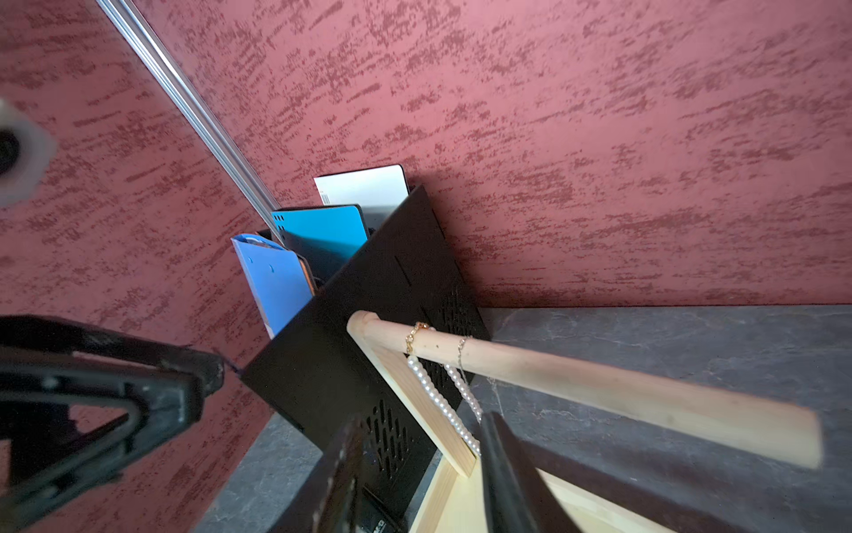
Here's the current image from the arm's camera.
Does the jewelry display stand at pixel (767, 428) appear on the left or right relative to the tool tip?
right
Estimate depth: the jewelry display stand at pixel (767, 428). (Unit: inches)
3.9
